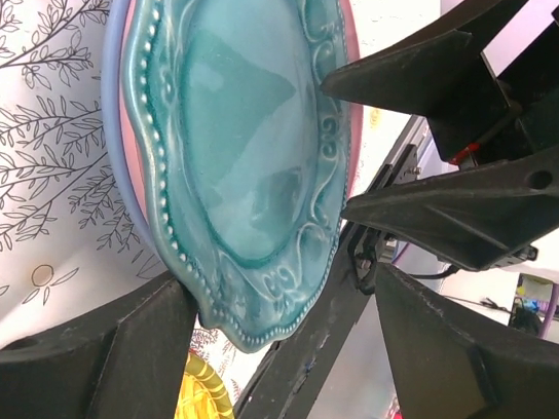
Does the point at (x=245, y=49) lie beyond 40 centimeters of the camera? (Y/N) N
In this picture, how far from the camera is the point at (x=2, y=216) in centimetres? 13.7 centimeters
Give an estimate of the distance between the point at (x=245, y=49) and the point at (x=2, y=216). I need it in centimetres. 11.3 centimeters
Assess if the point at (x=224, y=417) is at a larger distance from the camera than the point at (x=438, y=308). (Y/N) Y
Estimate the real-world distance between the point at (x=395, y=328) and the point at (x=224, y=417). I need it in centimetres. 14.7 centimeters
